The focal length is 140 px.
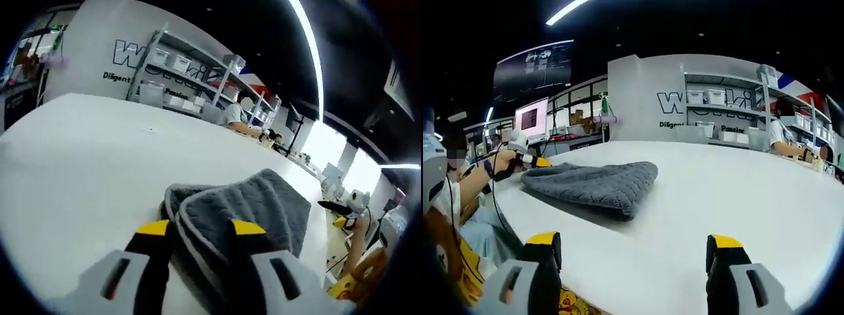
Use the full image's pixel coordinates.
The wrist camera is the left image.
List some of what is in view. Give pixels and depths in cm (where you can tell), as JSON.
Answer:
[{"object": "white table", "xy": [79, 151]}, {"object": "grey towel", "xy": [256, 200], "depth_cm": 22.2}]

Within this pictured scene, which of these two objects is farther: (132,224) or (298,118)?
(298,118)

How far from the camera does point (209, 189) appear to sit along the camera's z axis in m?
0.189

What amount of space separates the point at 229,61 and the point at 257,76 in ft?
5.753

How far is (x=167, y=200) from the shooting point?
0.438 feet

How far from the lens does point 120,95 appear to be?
1887 mm

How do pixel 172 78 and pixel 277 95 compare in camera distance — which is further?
pixel 277 95

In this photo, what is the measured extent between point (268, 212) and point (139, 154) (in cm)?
27.6

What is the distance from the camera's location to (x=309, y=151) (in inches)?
171.06

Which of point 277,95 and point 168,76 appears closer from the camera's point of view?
point 168,76

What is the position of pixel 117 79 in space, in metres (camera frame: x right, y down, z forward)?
(-1.538, -1.343, 1.695)

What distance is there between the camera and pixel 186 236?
0.329 feet

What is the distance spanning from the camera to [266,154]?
1021 millimetres

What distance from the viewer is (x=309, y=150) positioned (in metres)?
4.351

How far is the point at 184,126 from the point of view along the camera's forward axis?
73.3 cm

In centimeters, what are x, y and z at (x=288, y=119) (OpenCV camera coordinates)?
(123.7, -59.9, 180.9)

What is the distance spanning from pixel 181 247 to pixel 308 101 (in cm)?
557.9

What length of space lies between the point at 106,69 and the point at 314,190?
2.970 m
